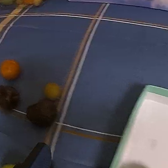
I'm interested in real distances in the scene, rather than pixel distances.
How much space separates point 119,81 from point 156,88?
0.060 metres

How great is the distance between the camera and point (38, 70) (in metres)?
0.294

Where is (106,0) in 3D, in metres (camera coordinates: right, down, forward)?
(0.043, -0.190, 0.384)

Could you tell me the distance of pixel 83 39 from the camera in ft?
1.045

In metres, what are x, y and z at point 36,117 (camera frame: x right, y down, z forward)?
(-0.062, 0.041, 0.224)

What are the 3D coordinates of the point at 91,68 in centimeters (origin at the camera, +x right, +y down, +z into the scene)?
(1.1, -2.3, 27.9)

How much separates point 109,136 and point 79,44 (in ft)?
0.551

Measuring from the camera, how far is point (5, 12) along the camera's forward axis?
43.7cm

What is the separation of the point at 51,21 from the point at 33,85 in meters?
0.163

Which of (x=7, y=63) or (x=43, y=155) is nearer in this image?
(x=43, y=155)

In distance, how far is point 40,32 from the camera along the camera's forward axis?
352mm

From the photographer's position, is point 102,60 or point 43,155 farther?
point 102,60

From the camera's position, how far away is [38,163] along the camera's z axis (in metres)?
0.092

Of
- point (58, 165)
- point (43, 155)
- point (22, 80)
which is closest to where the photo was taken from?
point (43, 155)

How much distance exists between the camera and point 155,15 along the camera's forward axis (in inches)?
13.48

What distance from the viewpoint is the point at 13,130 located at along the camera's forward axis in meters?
0.239

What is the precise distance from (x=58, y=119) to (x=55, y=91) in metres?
0.037

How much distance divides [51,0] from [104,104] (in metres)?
0.324

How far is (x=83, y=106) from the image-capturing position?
246mm

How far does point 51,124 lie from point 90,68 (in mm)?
103

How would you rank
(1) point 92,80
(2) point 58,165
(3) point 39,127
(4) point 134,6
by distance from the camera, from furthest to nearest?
(4) point 134,6 → (1) point 92,80 → (3) point 39,127 → (2) point 58,165

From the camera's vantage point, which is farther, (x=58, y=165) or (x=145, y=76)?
(x=145, y=76)

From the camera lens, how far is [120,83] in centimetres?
25.6
